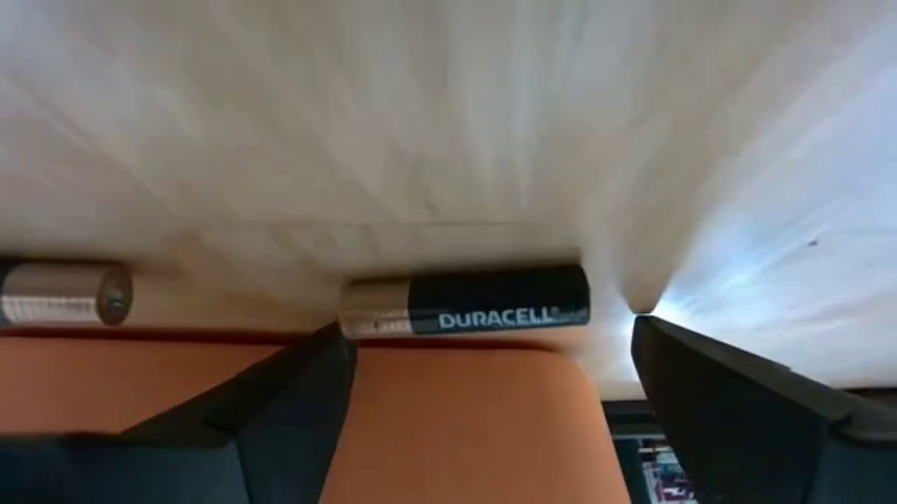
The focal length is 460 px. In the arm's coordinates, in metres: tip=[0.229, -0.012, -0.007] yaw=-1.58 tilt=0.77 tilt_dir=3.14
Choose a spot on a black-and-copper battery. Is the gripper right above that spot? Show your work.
Black-and-copper battery: at (470, 321)
Spot straight below the gripper: (493, 319)
Offset right in the picture ≈ -0.006 m
Offset up in the picture ≈ 0.024 m
Picture right, in the arm's axes = (cos(yaw), sin(yaw)) = (cos(-1.58), sin(-1.58)) = (-0.009, -1.000)
Picture up, in the arm's axes = (-sin(yaw), cos(yaw)) = (1.000, -0.009)
Move = offset right * picture right + offset up * picture up = -0.006 * (-0.009, -1.000) + 0.024 * (1.000, -0.009) = (0.024, 0.006) m
Target = tip + move = (0.229, -0.012) + (0.024, 0.006) = (0.253, -0.006) m
Length of the move = sqrt(0.024^2 + 0.006^2) = 0.025 m
Lined up (within 0.02 m)? 0.025 >= 0.02, so no
